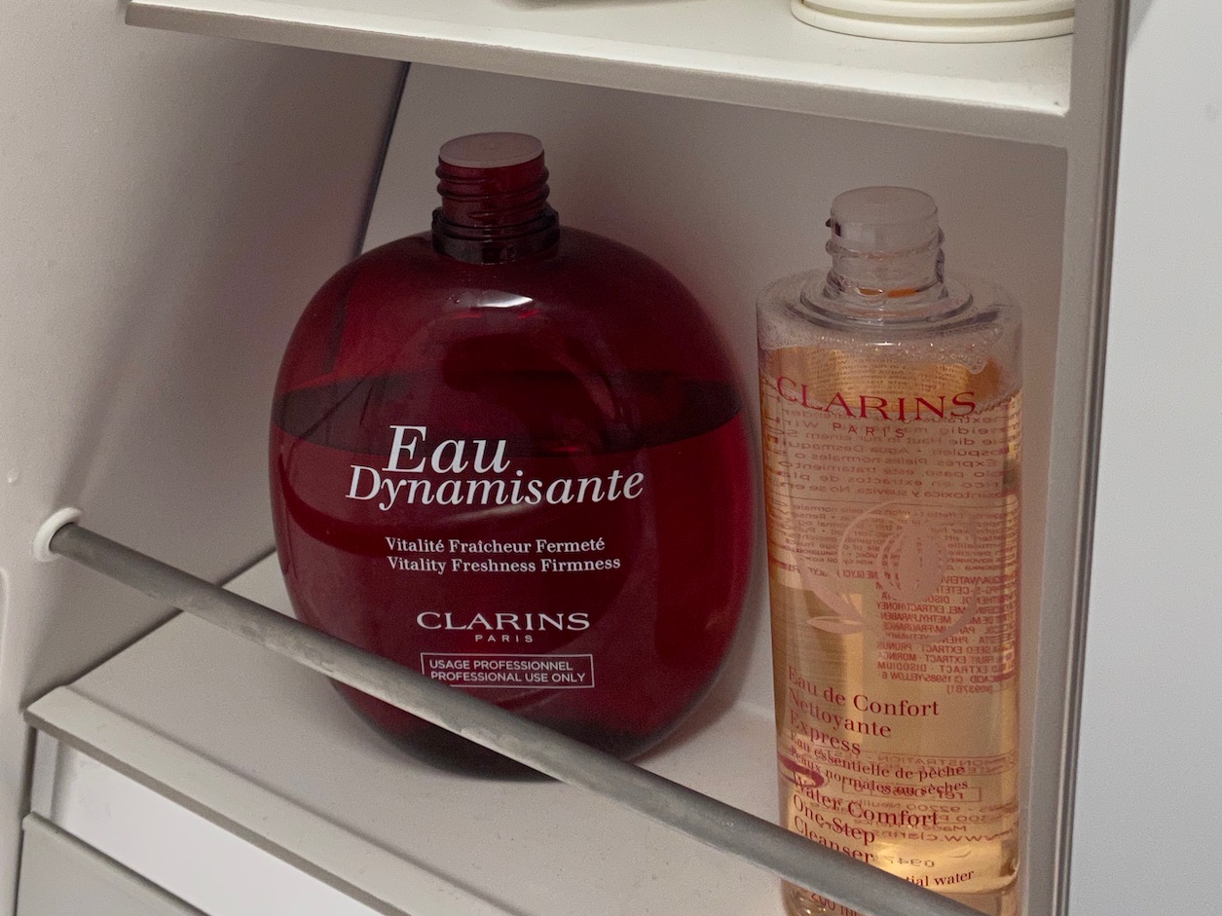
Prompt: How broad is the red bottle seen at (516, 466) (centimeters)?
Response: about 13.6 centimetres

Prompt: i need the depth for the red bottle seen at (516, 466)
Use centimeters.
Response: about 60.5 centimetres

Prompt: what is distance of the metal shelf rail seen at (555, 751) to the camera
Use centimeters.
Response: about 53.8 centimetres

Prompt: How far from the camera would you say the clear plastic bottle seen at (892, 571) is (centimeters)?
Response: about 55.9 centimetres

